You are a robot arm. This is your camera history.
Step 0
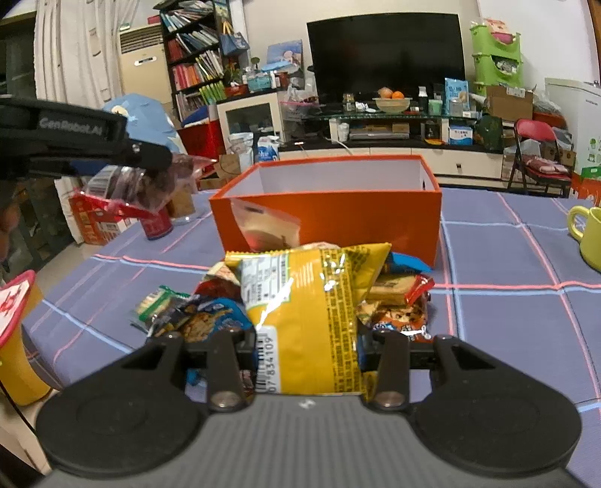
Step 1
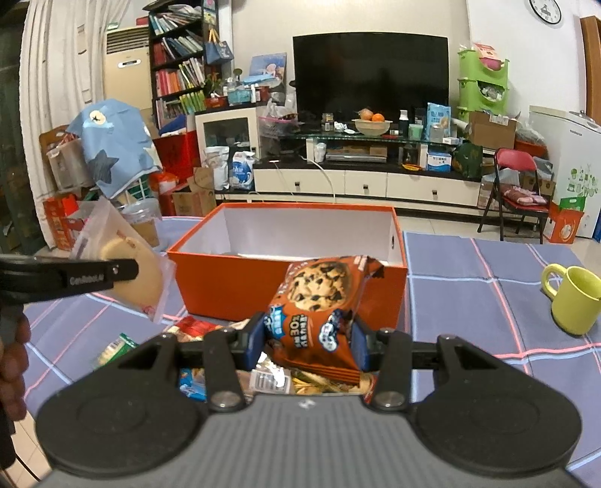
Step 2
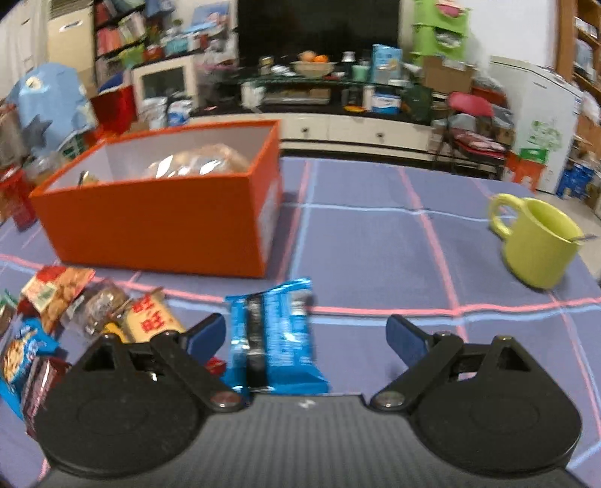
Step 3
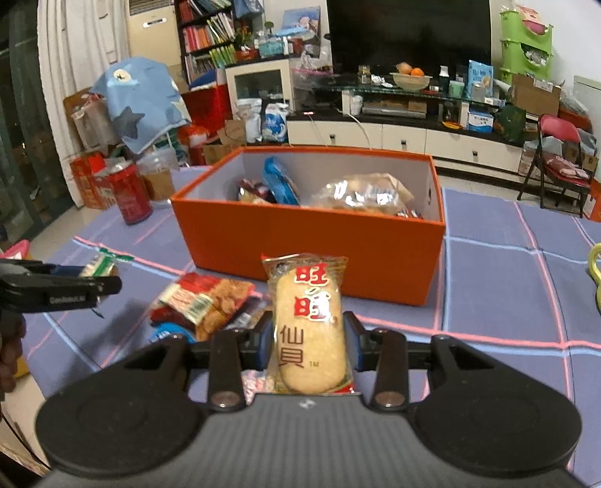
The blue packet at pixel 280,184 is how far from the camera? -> approximately 361 millimetres
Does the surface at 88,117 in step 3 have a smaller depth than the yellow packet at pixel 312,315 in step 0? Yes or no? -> no
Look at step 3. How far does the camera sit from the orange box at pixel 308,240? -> approximately 260 millimetres
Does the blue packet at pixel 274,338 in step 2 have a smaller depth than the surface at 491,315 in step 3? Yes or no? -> yes
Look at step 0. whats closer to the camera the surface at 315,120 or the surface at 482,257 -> the surface at 482,257
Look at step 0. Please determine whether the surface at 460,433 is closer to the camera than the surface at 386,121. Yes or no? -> yes
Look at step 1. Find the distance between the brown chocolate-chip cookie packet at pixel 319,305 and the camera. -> approximately 125 millimetres
